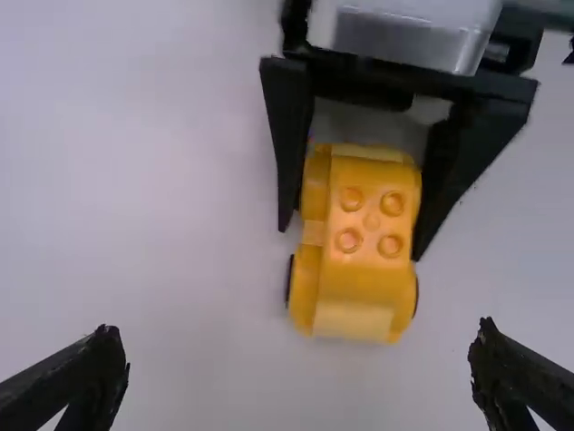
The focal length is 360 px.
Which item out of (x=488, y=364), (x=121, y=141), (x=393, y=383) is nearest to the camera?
(x=488, y=364)

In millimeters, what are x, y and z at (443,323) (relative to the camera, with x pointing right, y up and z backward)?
(81, -56, -180)

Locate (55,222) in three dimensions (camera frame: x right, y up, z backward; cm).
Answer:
(-13.0, -0.4, -20.0)

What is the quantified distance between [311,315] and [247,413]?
0.07 meters

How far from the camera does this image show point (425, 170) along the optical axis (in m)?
0.18

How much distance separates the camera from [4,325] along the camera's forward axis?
18.9 centimetres

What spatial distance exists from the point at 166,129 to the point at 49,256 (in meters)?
0.10

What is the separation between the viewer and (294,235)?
0.632 ft

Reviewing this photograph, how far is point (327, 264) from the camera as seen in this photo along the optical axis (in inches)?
5.93

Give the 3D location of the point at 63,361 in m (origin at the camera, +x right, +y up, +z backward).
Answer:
(-0.046, -0.030, -0.073)

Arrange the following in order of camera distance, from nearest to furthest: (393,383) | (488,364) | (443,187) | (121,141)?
1. (488,364)
2. (443,187)
3. (393,383)
4. (121,141)

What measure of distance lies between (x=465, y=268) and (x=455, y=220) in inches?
1.01

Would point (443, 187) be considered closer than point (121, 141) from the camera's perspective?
Yes

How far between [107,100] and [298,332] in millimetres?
175

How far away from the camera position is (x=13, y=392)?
62 mm

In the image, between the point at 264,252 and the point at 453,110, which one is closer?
the point at 453,110

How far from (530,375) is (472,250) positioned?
0.13 metres

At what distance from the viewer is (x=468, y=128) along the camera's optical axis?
13.8cm

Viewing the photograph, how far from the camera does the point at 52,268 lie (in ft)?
0.64

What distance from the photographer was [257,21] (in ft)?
0.72

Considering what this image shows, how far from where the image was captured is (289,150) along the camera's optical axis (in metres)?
0.15

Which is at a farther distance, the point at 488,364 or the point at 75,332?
the point at 75,332

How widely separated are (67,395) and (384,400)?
0.15 metres
